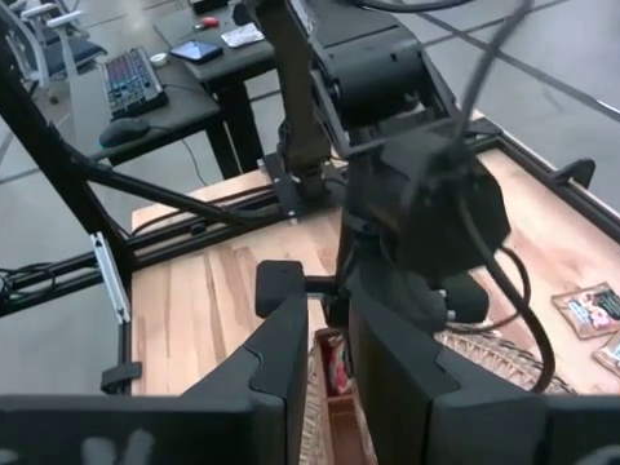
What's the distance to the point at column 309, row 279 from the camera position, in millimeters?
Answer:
Around 343 mm.
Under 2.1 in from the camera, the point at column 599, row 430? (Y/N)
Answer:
Y
